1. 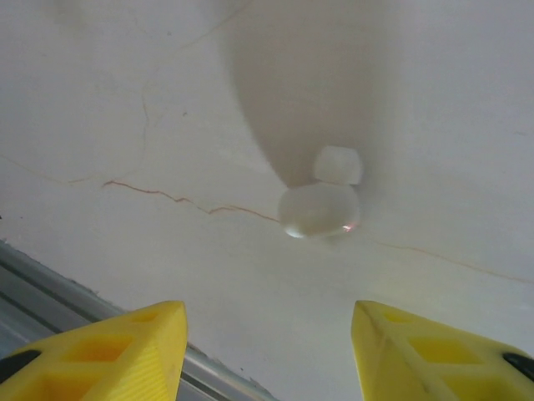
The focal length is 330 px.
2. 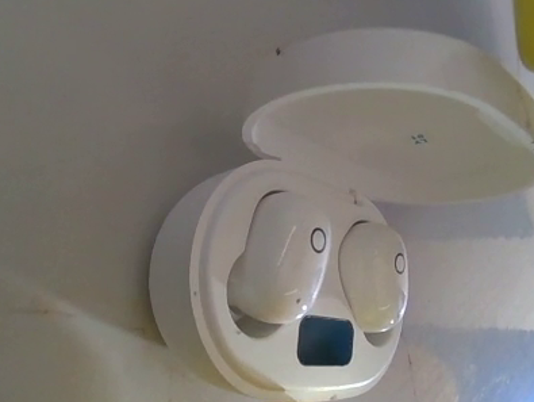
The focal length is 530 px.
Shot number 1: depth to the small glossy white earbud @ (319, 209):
8.2 cm.
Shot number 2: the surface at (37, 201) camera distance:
7.7 cm.
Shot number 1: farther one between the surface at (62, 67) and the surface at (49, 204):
The surface at (49, 204).
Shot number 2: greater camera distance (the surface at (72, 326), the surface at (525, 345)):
The surface at (525, 345).
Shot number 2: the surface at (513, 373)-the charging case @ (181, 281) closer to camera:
The charging case @ (181, 281).
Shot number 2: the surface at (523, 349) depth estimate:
21.7 cm.
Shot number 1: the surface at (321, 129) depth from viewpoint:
8.7 cm.
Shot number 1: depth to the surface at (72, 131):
12.6 cm.
